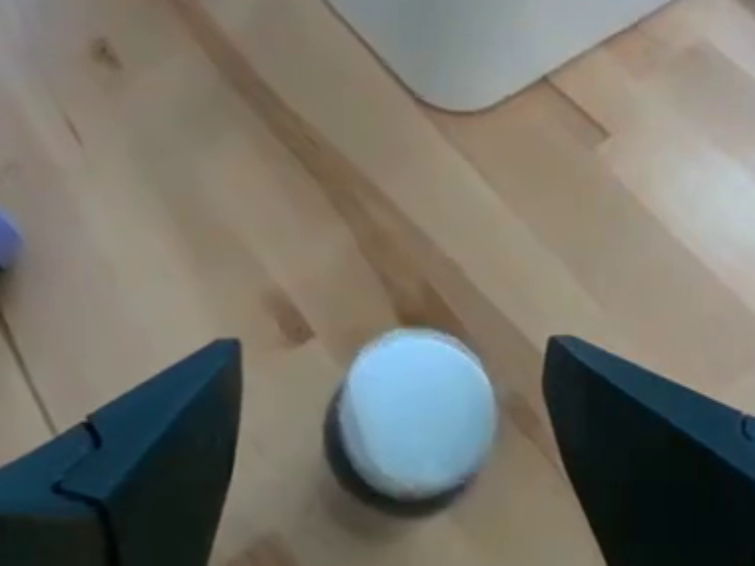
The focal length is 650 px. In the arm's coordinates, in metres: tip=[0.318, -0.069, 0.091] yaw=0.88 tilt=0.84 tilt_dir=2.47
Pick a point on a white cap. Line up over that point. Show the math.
White cap: at (409, 417)
Spot straight below the gripper: (407, 380)
Offset right in the picture ~ 0.000 m
Offset up in the picture ~ -0.006 m
Picture right, in the arm's axes = (cos(yaw), sin(yaw)) = (cos(0.88), sin(0.88)) = (0.637, 0.771)
Picture up, in the arm's axes = (-sin(yaw), cos(yaw)) = (-0.771, 0.637)
Move = offset right * picture right + offset up * picture up = 0.000 * (0.637, 0.771) + (-0.006) * (-0.771, 0.637) = (0.005, -0.004) m
Target = tip + move = (0.318, -0.069) + (0.005, -0.004) = (0.323, -0.073) m
Distance to move = sqrt(0.005**2 + (-0.004)**2) = 0.006 m
Already lined up (within 0.02 m)? 0.006 < 0.02, so yes
